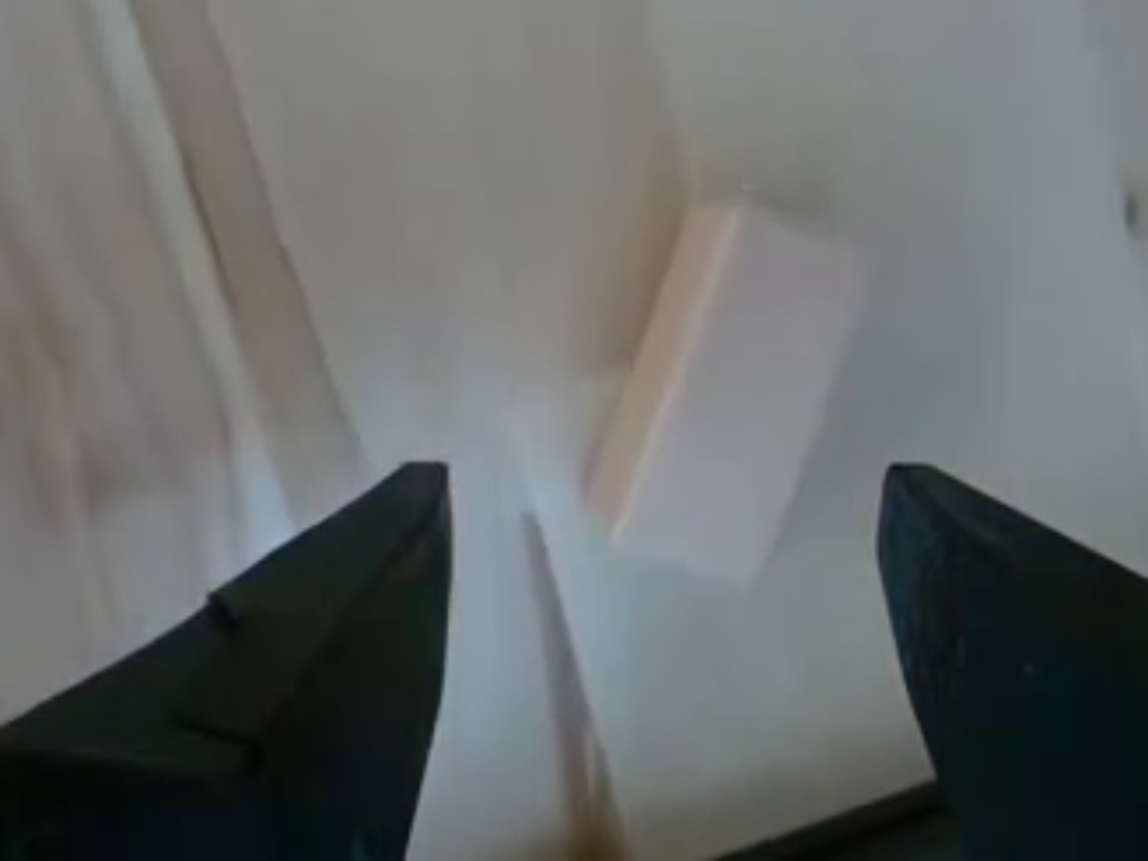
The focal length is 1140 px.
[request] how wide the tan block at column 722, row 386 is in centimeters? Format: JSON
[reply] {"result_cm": 4.0}
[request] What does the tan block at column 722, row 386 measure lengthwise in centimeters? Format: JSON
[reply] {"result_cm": 7.3}
